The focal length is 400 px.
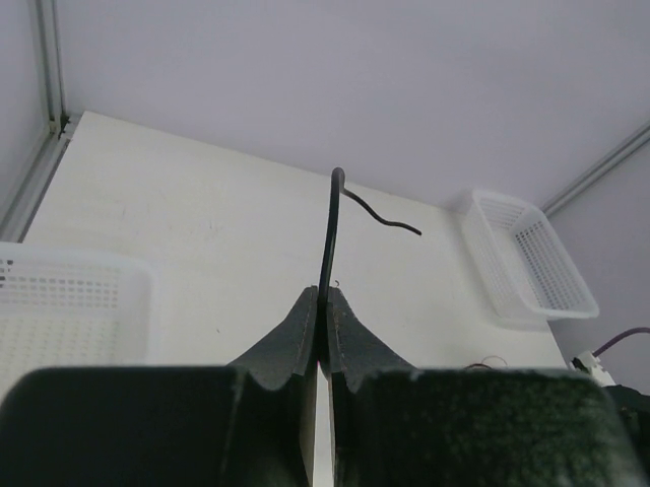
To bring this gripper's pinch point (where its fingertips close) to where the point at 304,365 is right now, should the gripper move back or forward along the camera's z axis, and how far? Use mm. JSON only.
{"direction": "back", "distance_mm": 70}

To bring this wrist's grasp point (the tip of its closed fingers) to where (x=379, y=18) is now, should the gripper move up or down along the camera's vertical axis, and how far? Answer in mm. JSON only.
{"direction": "up", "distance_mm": 426}

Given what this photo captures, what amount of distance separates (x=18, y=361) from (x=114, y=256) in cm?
17.3

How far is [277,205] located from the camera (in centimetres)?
85.3

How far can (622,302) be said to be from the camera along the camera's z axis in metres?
0.900

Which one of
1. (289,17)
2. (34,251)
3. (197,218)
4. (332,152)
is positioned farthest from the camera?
(332,152)

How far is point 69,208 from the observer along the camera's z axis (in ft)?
2.192

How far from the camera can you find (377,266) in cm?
86.0

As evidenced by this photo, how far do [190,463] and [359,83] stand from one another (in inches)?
32.55

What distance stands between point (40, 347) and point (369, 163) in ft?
2.415

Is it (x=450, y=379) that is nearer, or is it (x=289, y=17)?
(x=450, y=379)

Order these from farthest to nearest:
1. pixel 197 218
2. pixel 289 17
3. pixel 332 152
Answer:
pixel 332 152 > pixel 197 218 > pixel 289 17

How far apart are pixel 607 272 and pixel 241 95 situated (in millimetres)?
955

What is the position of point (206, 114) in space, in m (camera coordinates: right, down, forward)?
(-0.224, -0.297, 0.820)

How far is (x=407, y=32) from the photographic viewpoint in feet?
2.245

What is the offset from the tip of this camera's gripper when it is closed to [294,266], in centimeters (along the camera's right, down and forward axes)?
(-3.9, 0.2, 62.2)

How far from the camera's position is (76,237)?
2.105 feet

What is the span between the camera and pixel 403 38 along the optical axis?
69.3cm

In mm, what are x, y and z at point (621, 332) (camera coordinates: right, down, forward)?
(719, 175, 892)

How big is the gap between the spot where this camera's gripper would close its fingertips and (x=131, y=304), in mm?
505

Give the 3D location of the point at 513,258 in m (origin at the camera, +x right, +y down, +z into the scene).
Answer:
(0.564, 0.004, 1.097)

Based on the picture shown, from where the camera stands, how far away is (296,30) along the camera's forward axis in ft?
2.230

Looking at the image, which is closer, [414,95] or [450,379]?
[450,379]

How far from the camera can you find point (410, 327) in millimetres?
795

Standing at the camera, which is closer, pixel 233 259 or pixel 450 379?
pixel 450 379

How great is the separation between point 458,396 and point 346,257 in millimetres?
812

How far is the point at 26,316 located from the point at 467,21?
0.834 meters
